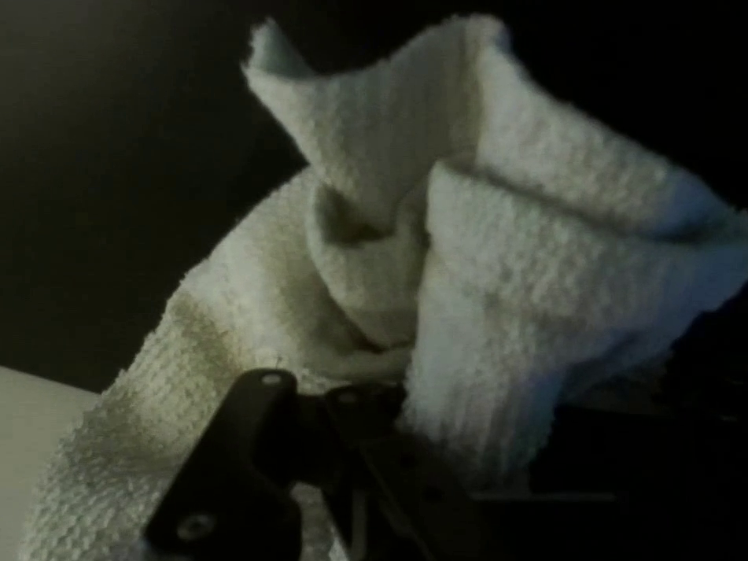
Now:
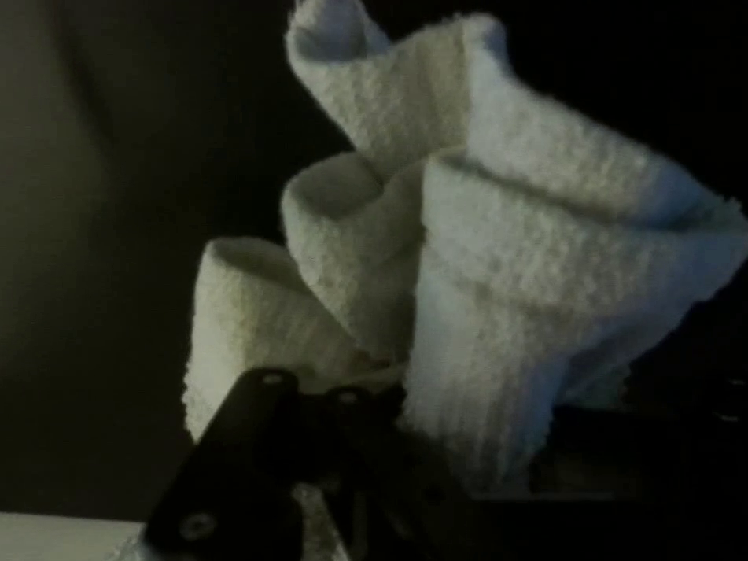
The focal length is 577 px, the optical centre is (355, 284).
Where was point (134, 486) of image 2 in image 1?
[18, 345]
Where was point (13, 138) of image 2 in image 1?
out of view
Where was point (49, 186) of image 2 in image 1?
out of view
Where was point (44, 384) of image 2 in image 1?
out of view
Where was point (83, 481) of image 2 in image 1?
out of view
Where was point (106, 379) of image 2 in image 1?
out of view
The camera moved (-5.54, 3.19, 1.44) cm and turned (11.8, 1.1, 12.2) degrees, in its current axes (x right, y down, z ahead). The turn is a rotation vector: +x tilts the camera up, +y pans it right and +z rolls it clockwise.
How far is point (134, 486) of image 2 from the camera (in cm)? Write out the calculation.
Same point in image 1: (18, 345)
Lens distortion: small
With the camera's turn undone = (18, 345) rotated by (-11.8, -1.1, -12.2) degrees = (18, 548)
Disparity in x = 18 - 134 = -116 px
Pixels from centre = 18 - 355 = -337 px
Depth = (focal length × move right - pixels from centre × move ahead) / disparity = (577 × (-5.54) - (-337) × 1.44) / (-116) = (-3196.58 - (-485.28)) / (-116) = -2711.3 / (-116) = 23.4 cm
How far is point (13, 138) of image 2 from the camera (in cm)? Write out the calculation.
Same point in image 1: out of view, so can't triangulate
Estimated depth ≈ 15.4 cm
